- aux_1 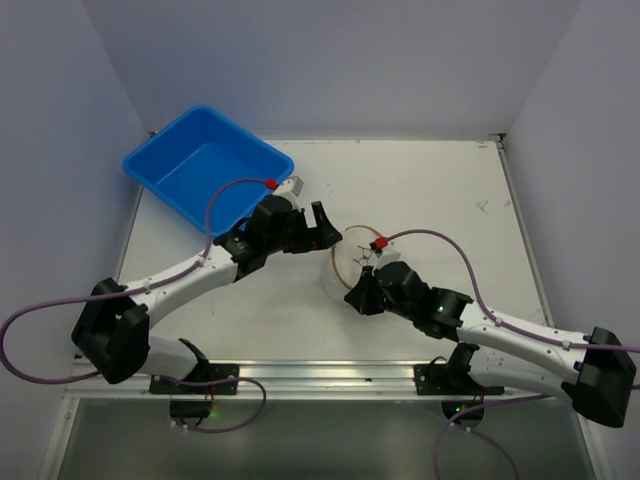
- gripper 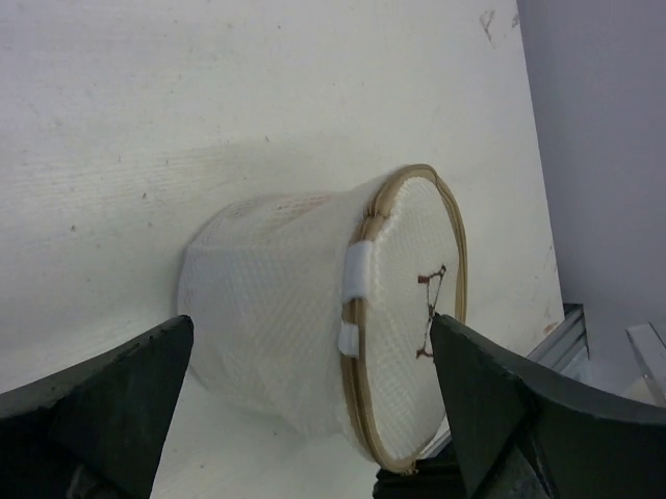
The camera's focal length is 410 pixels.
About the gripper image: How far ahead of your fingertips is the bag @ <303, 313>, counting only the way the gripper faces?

Around 21 millimetres

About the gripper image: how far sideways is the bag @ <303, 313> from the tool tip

8 millimetres left

